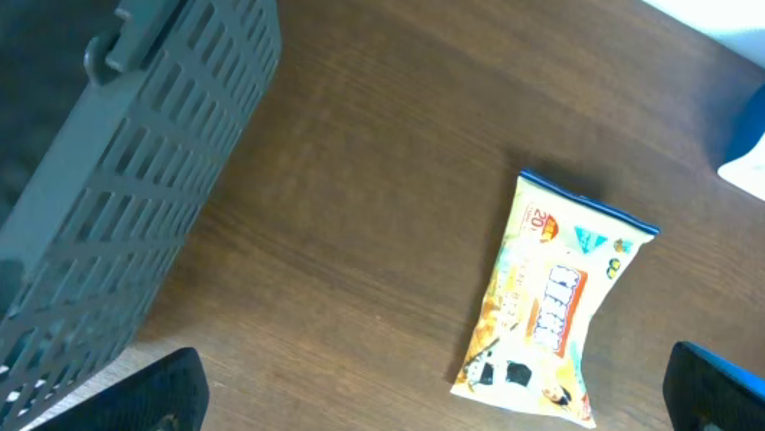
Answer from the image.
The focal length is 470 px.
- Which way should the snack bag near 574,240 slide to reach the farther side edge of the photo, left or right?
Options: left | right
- left
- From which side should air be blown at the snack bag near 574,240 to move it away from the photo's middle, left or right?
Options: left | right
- left
